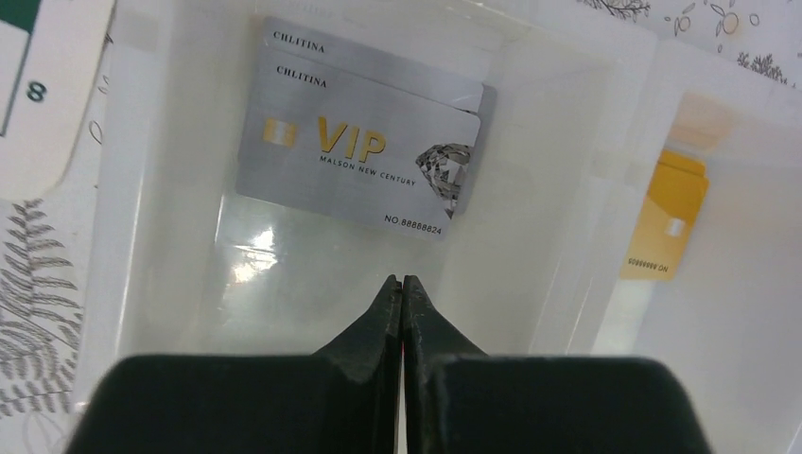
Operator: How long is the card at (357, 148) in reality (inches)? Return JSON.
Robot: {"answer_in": 3.4}
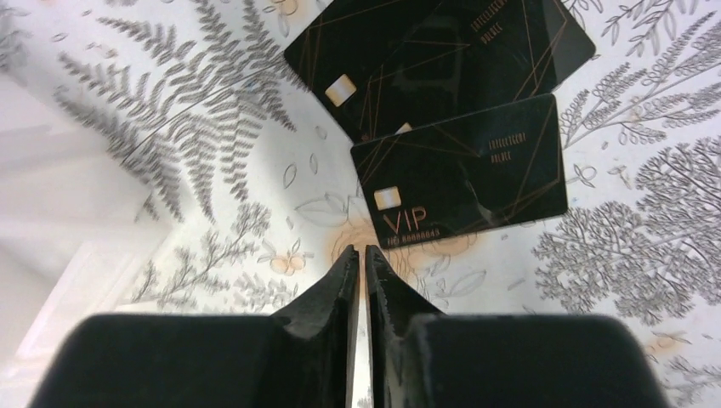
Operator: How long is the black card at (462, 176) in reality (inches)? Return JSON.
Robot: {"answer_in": 3.3}
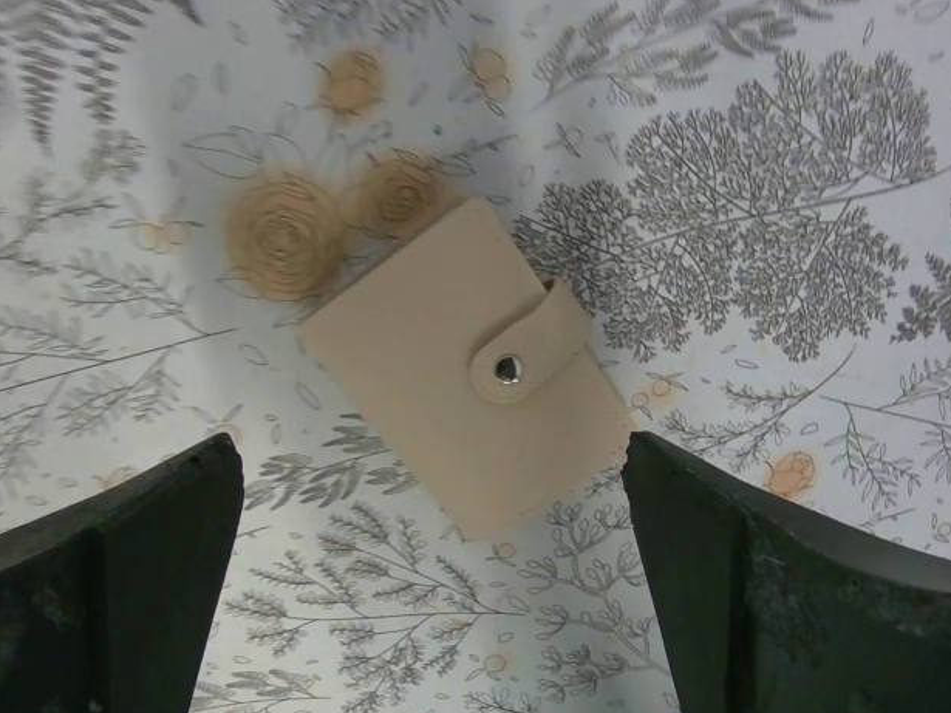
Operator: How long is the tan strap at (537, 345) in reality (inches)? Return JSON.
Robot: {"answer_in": 1.8}
